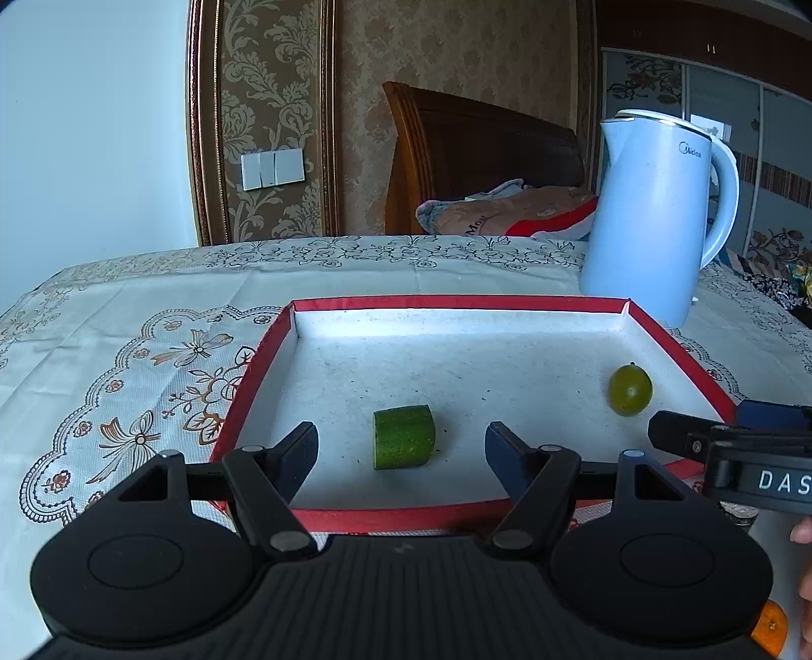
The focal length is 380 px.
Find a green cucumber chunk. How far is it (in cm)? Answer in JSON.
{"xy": [404, 443], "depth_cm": 18.3}
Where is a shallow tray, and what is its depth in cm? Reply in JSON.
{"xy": [406, 518], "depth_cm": 14.6}
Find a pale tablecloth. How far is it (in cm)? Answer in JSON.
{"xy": [127, 356], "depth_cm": 28.6}
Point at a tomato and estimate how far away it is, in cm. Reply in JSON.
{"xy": [630, 390], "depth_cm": 21.8}
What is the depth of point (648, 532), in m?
0.054
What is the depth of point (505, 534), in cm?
6.2
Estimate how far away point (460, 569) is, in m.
0.053
